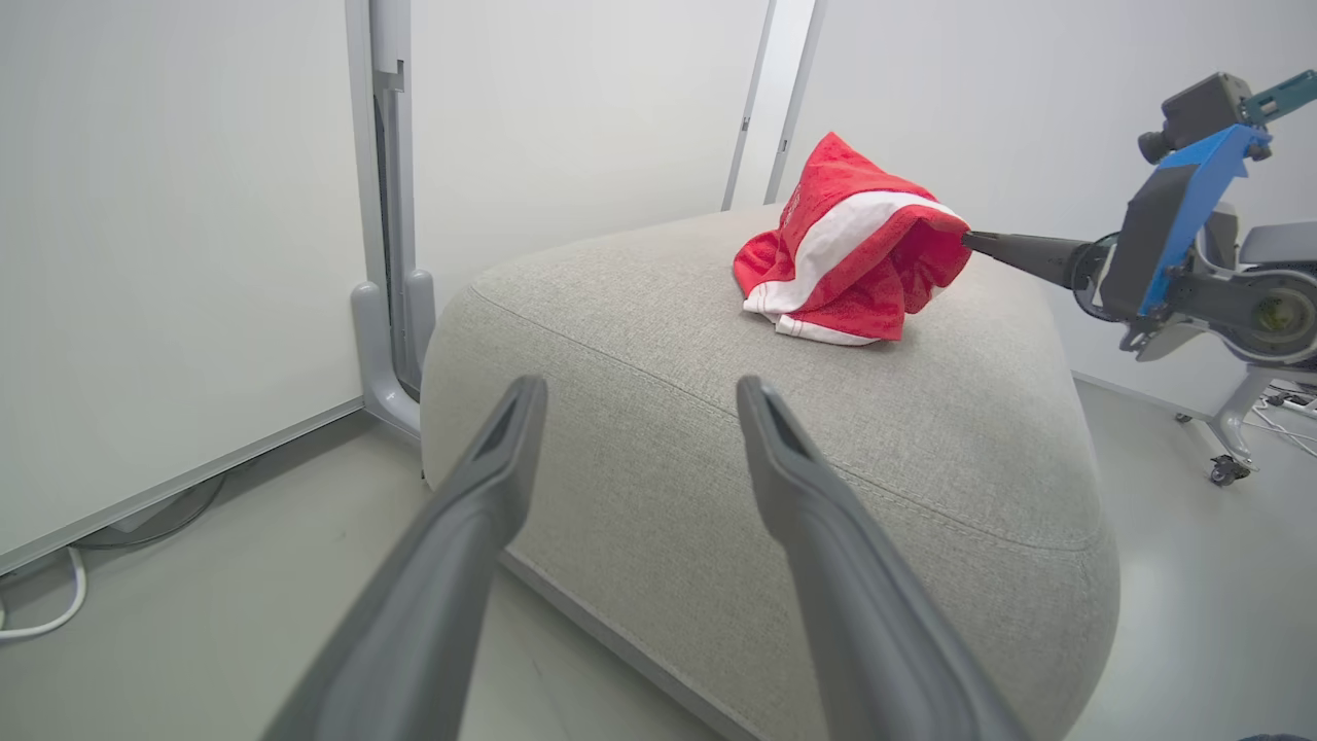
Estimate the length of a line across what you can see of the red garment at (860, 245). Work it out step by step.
Physical size ≈ 13.2 cm
Opposite edges: (794, 336), (908, 181)
Apparent size = √((908 - 794)² + (336 - 181)²) = 192 px
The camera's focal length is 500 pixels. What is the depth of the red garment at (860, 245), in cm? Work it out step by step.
Depth = focal length × physical size / apparent size = 500 × 13.2 / 192 = 34.4 cm
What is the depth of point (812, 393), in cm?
32.5
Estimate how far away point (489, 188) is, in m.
0.74
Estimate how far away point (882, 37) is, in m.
1.19
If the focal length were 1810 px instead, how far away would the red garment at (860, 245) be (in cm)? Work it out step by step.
Depth = focal length × physical size / apparent size = 1810 × 13.2 / 192 = 124.4 cm
